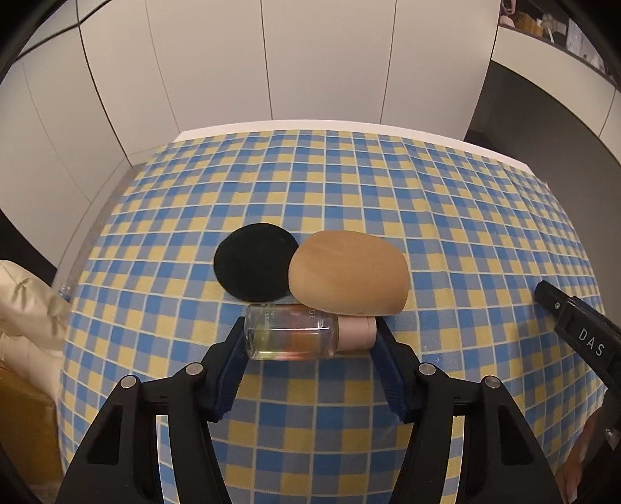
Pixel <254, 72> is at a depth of 68.4 centimeters.
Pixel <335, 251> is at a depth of 11.0 centimeters.
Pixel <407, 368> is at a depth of 7.7 centimeters.
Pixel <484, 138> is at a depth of 118.3 centimeters.
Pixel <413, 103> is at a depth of 75.7 centimeters.
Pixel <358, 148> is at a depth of 21.6 centimeters.
